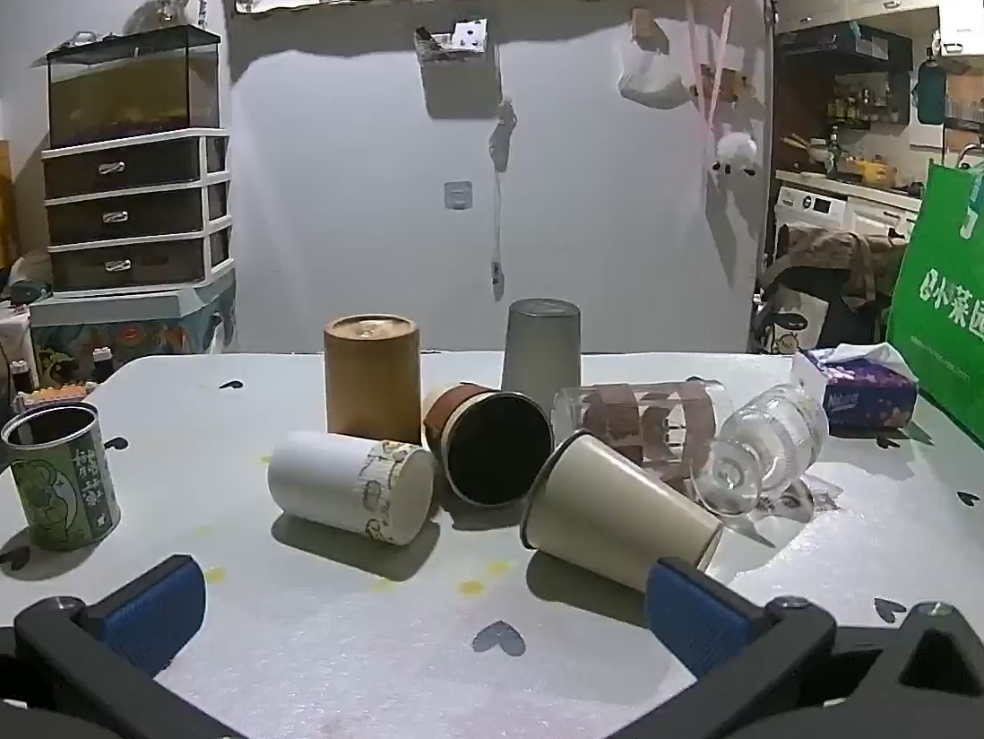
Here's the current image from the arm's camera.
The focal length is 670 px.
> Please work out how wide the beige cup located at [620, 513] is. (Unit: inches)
roughly 2.5 in
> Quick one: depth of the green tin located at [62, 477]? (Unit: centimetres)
roughly 38.5 cm
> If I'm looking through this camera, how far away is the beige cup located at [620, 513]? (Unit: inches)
roughly 13.6 in
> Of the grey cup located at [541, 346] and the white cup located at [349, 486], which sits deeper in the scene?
the grey cup
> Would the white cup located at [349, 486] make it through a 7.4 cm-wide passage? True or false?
true
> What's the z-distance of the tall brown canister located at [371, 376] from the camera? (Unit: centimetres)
roughly 44.4 cm
